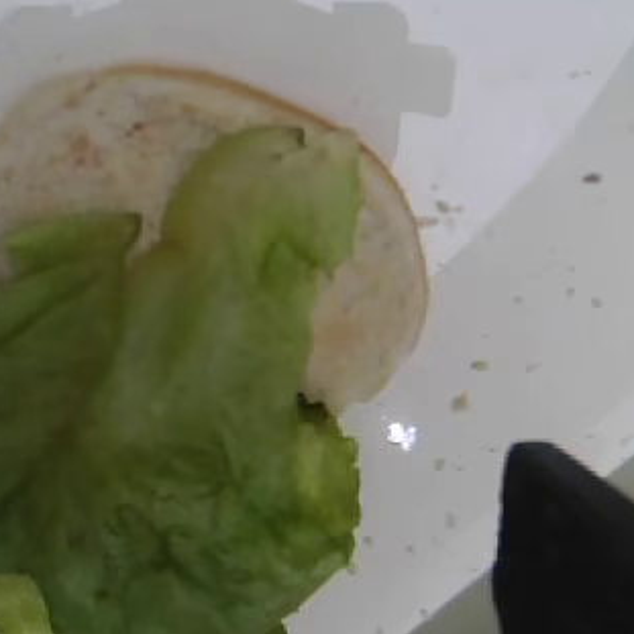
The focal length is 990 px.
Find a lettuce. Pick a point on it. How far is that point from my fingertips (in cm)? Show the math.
Where the fingertips would meet: pixel (187, 519), depth ≈ 11.9 cm
Lettuce: pixel (127, 484), depth ≈ 18.1 cm
Forward = object depth − fingertip depth = 18.1 − 11.9 = 6.2 cm
Right of the fingertips ≈ -1.1 cm
Down from the fingertips ≈ 1.1 cm
Straight-line distance = √(forward² + right² + down²) = √(6.2² + (-1.1)² + 1.1²) = 6.4 cm
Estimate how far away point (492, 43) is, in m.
0.173
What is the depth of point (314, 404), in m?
0.184
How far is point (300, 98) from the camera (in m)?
0.177
